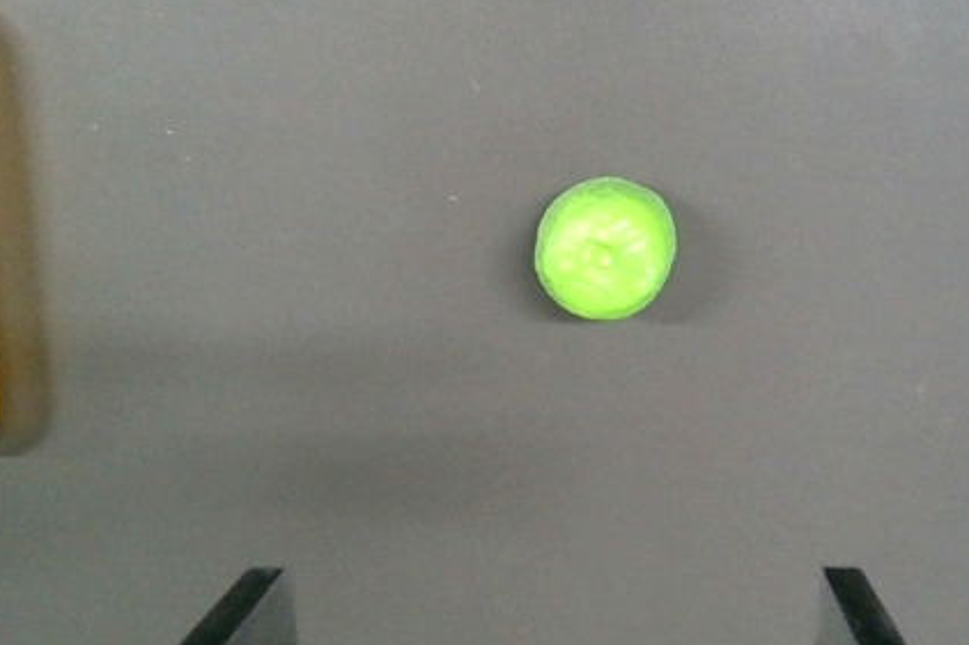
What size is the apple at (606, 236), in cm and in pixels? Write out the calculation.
Real size ≈ 7.3 cm
Opposite edges: (606, 177), (606, 320)
Apparent size = 320 - 177 = 143 px
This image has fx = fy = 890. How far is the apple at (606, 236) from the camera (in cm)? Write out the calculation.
Depth = focal length × real size / apparent size = 890 × 7.3 / 143 = 45.4 cm
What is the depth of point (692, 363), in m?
0.52
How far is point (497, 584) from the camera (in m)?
0.55
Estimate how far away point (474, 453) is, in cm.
53.4
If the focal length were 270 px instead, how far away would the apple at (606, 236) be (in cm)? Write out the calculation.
Depth = focal length × real size / apparent size = 270 × 7.3 / 143 = 13.8 cm
